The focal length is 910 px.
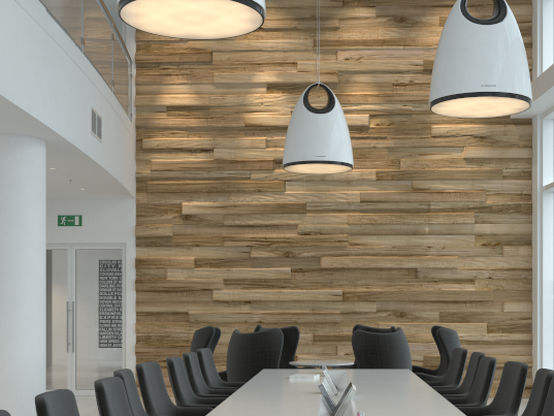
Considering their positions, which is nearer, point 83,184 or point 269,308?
point 83,184

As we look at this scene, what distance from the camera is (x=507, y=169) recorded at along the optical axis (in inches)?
552

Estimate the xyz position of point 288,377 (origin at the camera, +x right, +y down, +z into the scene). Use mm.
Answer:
(99, 1524, 8163)

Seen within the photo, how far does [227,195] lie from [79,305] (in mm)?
2915

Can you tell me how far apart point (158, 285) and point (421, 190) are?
4334 mm

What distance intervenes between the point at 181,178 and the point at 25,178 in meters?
5.19

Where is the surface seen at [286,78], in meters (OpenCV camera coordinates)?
(0.15, -1.97, 14.47)

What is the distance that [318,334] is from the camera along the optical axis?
14.0 m

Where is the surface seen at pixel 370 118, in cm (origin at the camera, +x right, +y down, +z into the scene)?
(146, -138, 1431)

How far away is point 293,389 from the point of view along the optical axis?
22.6 feet

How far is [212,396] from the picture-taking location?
7.69 meters

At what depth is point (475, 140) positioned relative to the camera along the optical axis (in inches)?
555

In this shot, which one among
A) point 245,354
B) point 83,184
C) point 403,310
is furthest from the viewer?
point 403,310

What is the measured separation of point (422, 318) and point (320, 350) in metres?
1.65

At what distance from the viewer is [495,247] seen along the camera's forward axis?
1390 cm

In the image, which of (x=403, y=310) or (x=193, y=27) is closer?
(x=193, y=27)

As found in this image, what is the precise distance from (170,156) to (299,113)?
3.84 metres

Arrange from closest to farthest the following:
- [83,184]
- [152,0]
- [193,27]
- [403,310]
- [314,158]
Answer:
1. [152,0]
2. [193,27]
3. [314,158]
4. [83,184]
5. [403,310]

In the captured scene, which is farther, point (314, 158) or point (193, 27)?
point (314, 158)

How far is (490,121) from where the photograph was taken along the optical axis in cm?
1412

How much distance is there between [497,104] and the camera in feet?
25.6

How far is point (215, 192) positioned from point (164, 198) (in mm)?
801

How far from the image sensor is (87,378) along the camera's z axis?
47.4 feet
